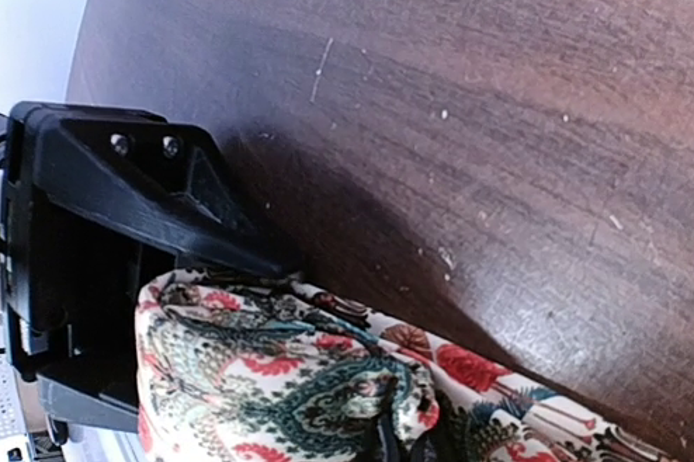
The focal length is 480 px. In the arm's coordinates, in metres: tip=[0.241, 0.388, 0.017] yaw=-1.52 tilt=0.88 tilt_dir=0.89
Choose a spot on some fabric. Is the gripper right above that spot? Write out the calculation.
Fabric: at (266, 377)
Spot straight below the gripper: (406, 436)
Error right in the image ≈ -0.008 m
Error up in the image ≈ 0.017 m
Image right, in the arm's axes = (cos(yaw), sin(yaw)) = (cos(-1.52), sin(-1.52)) = (0.051, -0.999)
Image up, in the arm's axes = (-sin(yaw), cos(yaw)) = (0.999, 0.051)
Move = error right · image right + error up · image up = -0.008 · (0.051, -0.999) + 0.017 · (0.999, 0.051) = (0.017, 0.009) m
Target = tip + move = (0.241, 0.388) + (0.017, 0.009) = (0.258, 0.397) m
Length of the move = √(0.017² + 0.009²) = 0.019 m
Lined up (within 0.02 m)? 0.019 < 0.02, so yes
